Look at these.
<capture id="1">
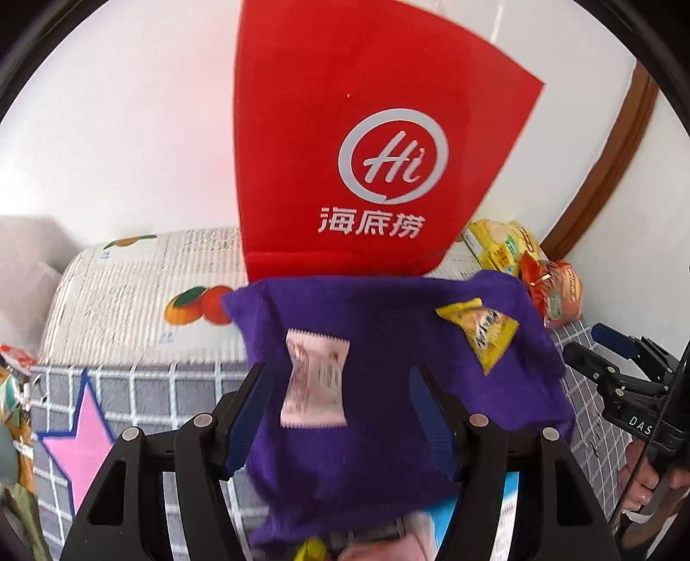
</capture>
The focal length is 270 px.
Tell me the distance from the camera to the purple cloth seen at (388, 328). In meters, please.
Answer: 0.257 m
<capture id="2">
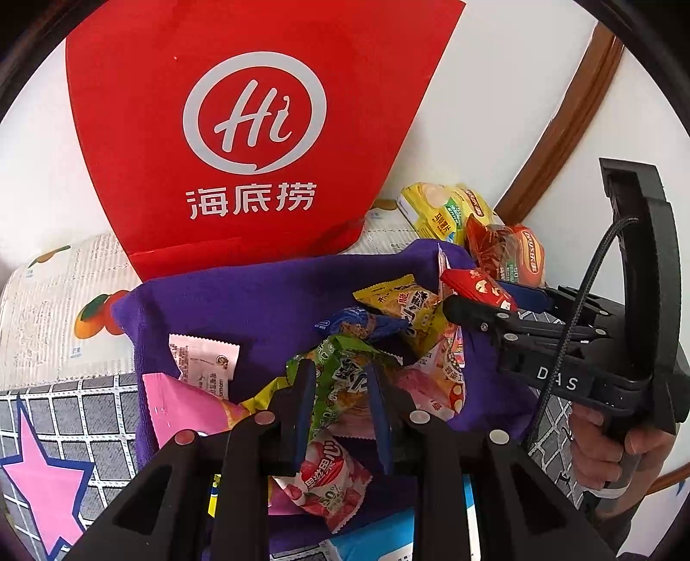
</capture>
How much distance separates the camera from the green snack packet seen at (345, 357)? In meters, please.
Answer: 0.148 m
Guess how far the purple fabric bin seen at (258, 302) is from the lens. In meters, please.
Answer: 0.209 m
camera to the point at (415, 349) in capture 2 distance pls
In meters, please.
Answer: 0.227 m
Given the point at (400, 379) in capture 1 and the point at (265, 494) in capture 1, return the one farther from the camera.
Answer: The point at (400, 379) in capture 1
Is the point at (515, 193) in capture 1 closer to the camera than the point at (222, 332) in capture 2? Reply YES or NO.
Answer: NO
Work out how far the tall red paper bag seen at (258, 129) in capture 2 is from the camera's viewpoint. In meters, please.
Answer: 0.126 m
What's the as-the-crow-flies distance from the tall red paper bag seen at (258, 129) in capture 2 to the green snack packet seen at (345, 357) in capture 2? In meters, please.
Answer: 0.143 m
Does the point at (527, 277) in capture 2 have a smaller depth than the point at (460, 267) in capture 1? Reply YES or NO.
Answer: YES
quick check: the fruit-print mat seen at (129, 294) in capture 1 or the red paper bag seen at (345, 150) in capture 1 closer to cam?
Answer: The red paper bag
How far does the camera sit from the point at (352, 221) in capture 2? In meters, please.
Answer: 0.236 m
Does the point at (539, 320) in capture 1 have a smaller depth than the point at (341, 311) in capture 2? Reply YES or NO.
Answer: NO
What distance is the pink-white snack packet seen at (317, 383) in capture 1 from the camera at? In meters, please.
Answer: 0.198 m
